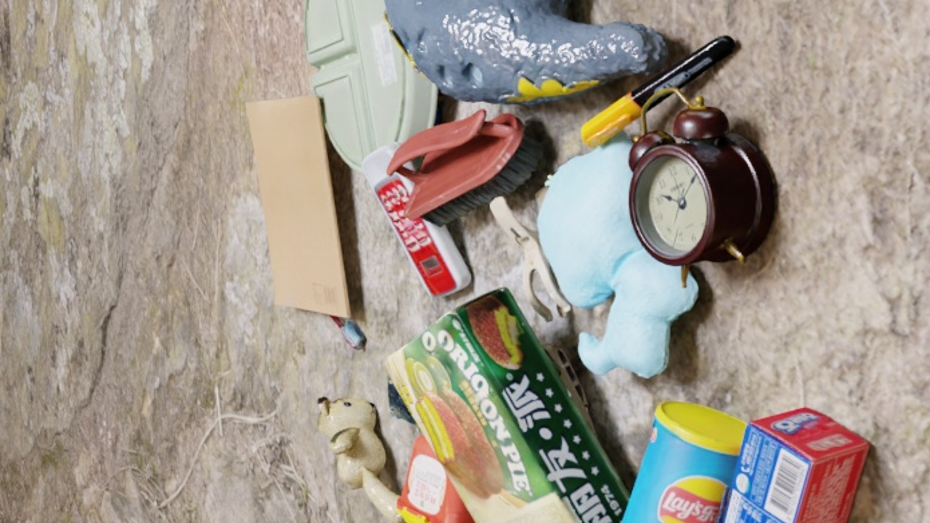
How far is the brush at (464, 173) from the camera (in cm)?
94.7
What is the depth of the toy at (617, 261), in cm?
84.8
